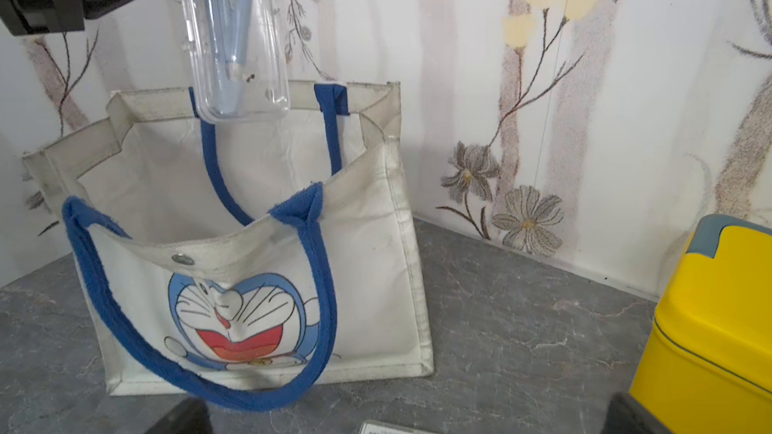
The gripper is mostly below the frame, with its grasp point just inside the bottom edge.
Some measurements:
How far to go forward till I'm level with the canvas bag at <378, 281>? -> 20.7 cm.
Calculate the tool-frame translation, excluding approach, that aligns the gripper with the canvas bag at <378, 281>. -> Left 2.0 cm / down 11.9 cm.
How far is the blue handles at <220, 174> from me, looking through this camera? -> 43.0 cm.
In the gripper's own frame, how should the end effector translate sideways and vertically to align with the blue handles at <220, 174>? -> Left 19.9 cm / down 8.2 cm.
